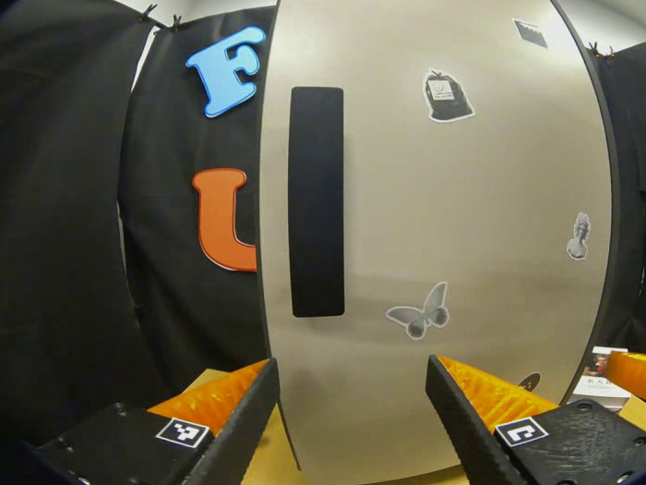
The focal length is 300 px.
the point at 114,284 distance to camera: 69.8 cm.
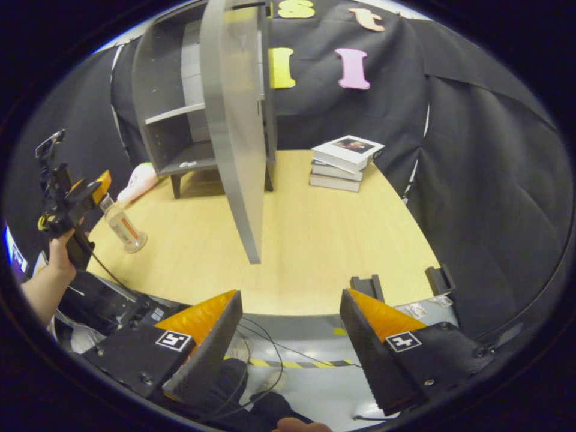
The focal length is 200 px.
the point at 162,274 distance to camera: 35.3 cm.
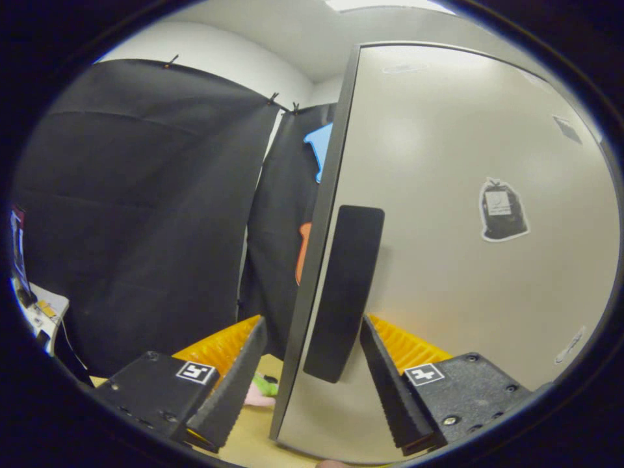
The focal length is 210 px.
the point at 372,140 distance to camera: 15.6 cm.
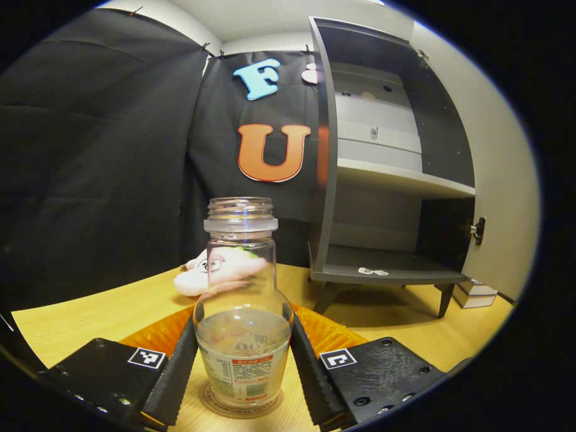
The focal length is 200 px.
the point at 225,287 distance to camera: 9.2 cm.
